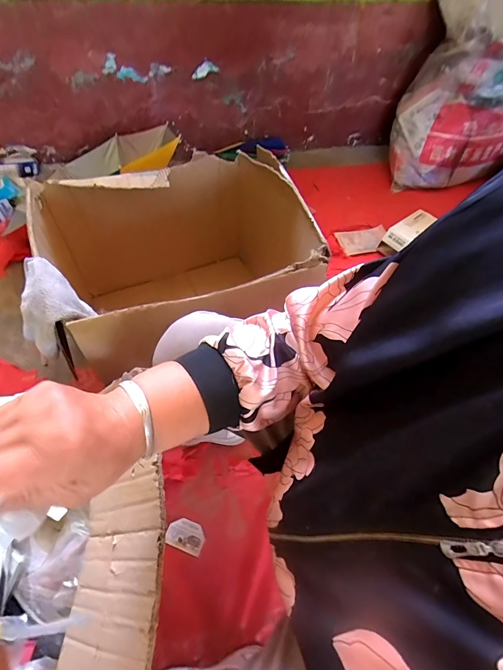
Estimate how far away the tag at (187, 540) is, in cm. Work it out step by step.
Edges: (167, 528), (203, 544)
Actual size ≈ 8.3 cm
Apparent size = √((203 − 167)² + (544 − 528)²) = 39 px
Focal length ≈ 350 px
Distance from the camera = focal length × actual size / apparent size = 350 × 8.3 / 39 = 74.5 cm
